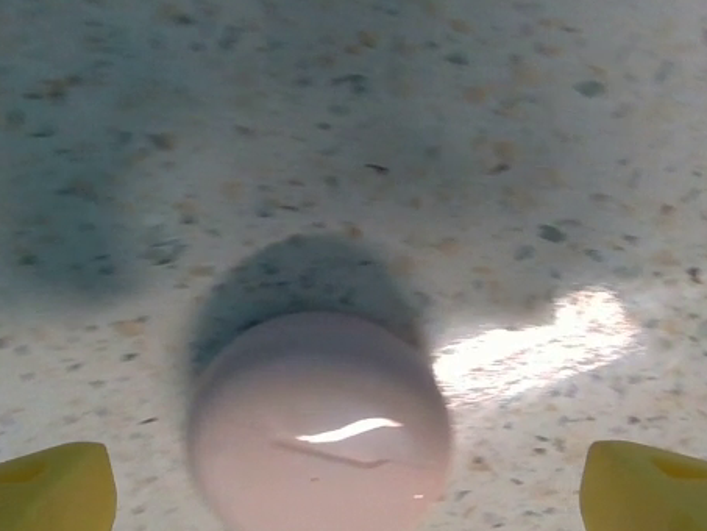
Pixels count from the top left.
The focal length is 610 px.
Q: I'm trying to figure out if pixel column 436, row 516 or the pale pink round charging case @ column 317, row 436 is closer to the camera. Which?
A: pale pink round charging case @ column 317, row 436
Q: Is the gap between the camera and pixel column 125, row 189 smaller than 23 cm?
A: Yes
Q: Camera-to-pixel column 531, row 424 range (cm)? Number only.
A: 12.8
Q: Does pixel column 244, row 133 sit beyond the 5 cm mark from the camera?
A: Yes
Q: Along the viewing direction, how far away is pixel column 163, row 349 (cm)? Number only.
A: 12.1
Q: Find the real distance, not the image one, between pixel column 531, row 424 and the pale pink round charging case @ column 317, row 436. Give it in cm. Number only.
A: 4.8
